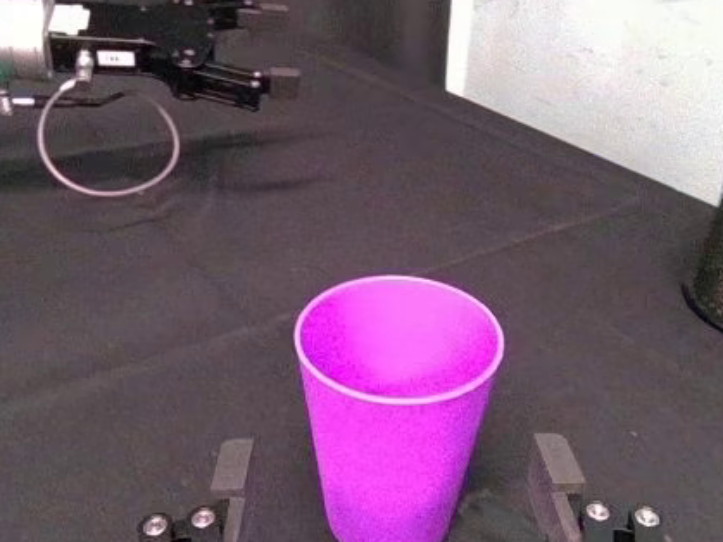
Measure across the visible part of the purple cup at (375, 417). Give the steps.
True span ≈ 9.4 cm
Opposite edges: (338, 539), (418, 278)
Apparent span = sqrt((418 - 338)^2 + (539 - 278)^2) = 273 px
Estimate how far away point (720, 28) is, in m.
0.716
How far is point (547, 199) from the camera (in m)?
0.487
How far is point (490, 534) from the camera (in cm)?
24.2
